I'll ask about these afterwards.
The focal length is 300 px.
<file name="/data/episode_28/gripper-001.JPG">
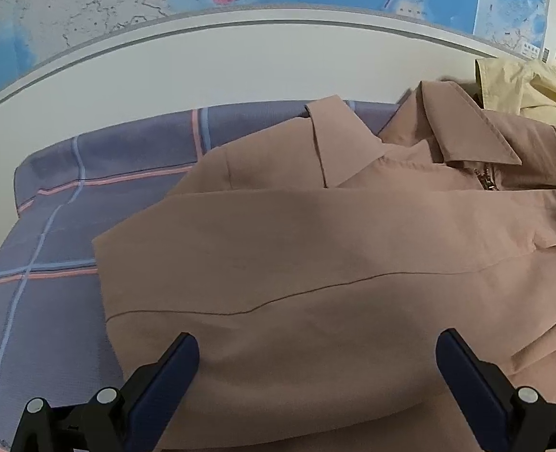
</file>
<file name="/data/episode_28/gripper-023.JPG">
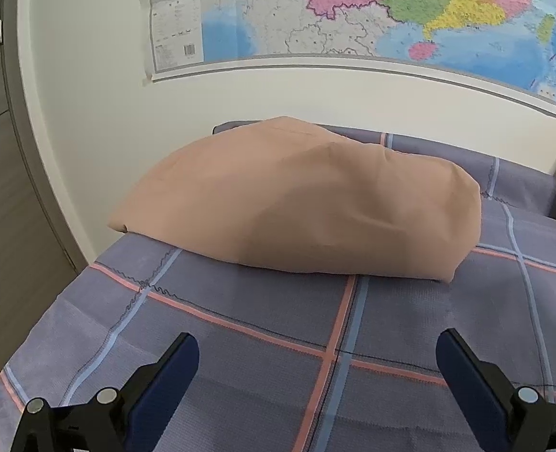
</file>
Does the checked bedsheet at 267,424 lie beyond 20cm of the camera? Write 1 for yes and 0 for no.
0
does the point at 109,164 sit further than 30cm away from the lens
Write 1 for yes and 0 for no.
1
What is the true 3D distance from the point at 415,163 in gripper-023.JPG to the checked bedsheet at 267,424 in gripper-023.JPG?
About 25.4cm
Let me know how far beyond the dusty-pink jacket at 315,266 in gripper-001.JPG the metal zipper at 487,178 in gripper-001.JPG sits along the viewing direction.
About 8.1cm
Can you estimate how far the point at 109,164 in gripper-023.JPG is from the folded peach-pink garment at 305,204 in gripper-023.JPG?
About 77.2cm
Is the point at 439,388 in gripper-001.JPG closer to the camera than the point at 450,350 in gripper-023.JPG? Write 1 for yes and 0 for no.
0
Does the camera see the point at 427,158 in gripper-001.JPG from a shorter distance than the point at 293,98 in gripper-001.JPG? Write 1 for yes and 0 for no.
1
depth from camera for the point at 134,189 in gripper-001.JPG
About 26.7cm
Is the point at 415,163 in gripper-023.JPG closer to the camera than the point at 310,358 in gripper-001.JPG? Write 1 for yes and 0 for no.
0
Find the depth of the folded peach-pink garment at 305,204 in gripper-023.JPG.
About 24.7cm
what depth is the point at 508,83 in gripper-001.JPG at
About 21.9cm
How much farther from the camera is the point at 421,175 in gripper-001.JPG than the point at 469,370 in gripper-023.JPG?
17.4cm
